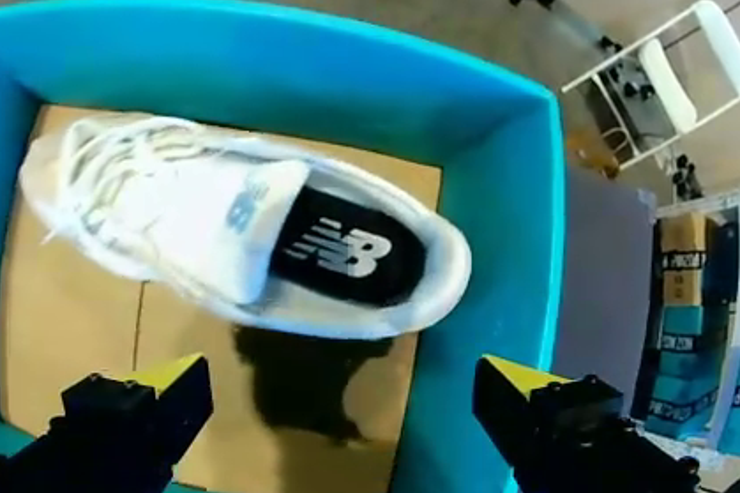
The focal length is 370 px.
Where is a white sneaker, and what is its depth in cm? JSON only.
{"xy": [274, 234], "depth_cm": 14.2}
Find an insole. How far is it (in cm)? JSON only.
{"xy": [341, 250], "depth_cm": 22.3}
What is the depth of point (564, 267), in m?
0.312
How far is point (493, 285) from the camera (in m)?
0.192
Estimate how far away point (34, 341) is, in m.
0.209
